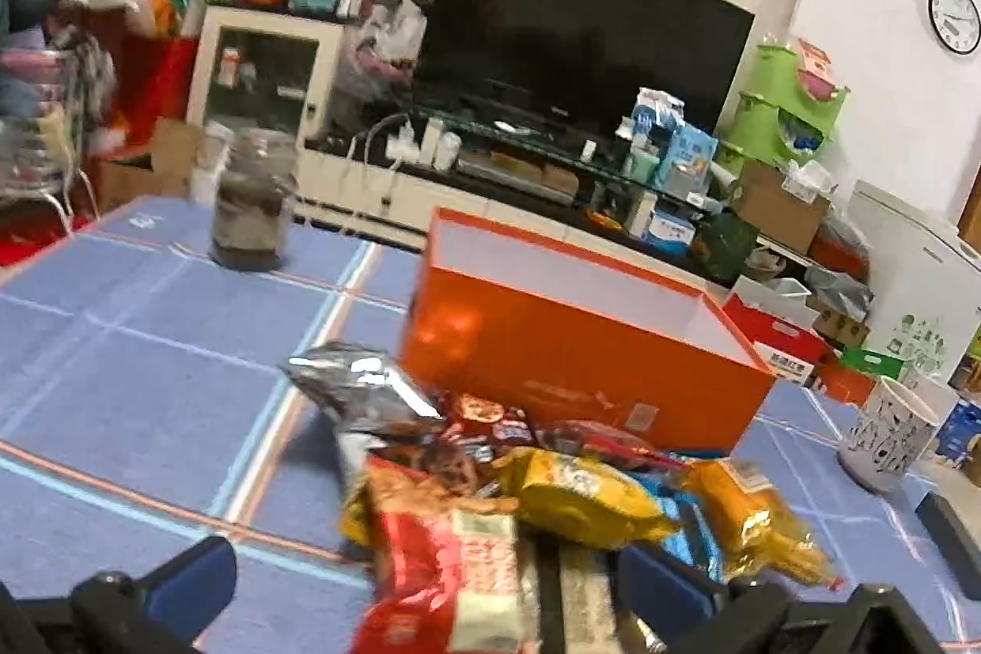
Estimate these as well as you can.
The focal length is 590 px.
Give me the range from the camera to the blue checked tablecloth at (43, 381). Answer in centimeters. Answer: 33.4 centimeters
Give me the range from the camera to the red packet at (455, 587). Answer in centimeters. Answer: 24.7 centimeters
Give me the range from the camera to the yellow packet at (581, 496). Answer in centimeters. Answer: 27.0 centimeters
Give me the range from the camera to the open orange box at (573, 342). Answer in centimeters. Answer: 40.0 centimeters
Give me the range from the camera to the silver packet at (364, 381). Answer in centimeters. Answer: 32.0 centimeters
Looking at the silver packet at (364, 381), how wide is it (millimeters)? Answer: 46 millimeters
